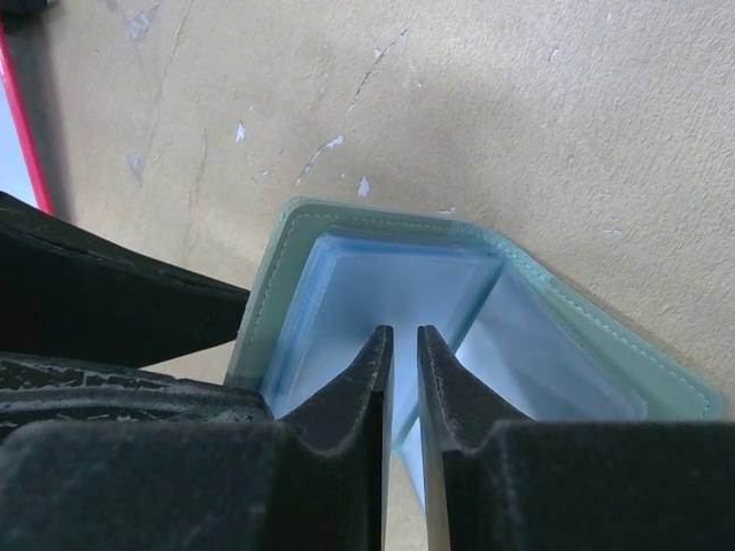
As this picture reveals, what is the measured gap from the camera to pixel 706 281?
12.9 cm

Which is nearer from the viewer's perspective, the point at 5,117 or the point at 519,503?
the point at 519,503

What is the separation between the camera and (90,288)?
0.475 ft

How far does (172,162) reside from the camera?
25.9cm

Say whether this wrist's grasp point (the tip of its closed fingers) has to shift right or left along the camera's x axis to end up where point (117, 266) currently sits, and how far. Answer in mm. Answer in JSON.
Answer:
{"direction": "left", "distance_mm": 80}

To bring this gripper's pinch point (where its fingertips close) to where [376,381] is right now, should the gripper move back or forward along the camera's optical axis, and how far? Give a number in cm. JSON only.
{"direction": "back", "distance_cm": 5.0}

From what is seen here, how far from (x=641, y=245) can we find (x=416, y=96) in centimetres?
8.9

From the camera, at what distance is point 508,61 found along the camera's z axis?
5.98 inches

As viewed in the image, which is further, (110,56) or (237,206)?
(110,56)

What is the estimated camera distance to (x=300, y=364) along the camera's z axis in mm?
140

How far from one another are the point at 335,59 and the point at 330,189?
0.160ft

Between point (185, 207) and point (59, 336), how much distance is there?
0.396 feet

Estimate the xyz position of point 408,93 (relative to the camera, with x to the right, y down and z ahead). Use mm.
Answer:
(15, -63, 174)

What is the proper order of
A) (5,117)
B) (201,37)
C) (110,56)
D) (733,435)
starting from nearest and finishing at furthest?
(733,435) < (201,37) < (110,56) < (5,117)

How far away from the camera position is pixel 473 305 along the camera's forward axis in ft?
0.559

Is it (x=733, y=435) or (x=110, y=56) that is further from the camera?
(x=110, y=56)

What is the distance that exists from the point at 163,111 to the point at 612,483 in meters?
0.271

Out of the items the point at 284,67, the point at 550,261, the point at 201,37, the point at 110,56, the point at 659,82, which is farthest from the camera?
the point at 110,56

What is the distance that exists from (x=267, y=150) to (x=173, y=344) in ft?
0.317

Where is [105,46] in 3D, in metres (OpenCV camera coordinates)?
(-0.138, -0.121, 0.276)

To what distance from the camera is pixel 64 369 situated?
4.29 inches

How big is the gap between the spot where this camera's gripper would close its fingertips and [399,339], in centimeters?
1.2

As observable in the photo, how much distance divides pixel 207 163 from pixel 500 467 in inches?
9.24

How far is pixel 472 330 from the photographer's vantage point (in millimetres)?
177

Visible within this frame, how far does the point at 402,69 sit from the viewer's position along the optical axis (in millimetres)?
174

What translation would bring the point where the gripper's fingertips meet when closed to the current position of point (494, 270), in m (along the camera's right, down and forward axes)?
(0.031, -0.019, 0.014)

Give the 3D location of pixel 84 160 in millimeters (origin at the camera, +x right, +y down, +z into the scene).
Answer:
(-166, -68, 309)
